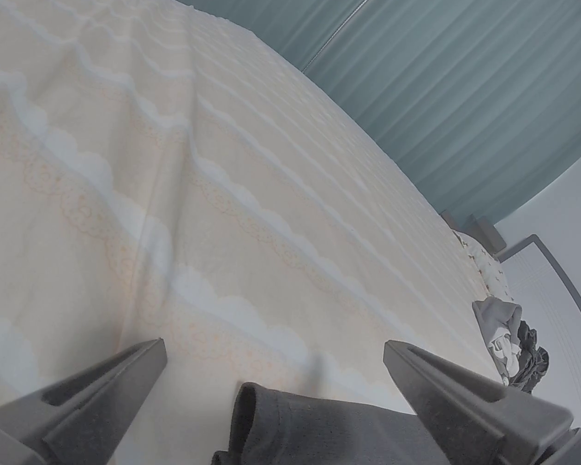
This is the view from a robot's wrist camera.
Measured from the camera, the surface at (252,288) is 0.126 metres away.
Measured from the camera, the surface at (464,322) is 0.413 metres away.
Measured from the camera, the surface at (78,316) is 0.063 metres away.
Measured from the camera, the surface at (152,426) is 0.059 metres away.
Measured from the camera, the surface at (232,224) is 0.142 metres away.
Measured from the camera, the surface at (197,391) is 0.077 metres away.
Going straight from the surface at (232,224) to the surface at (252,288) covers 0.041 metres.
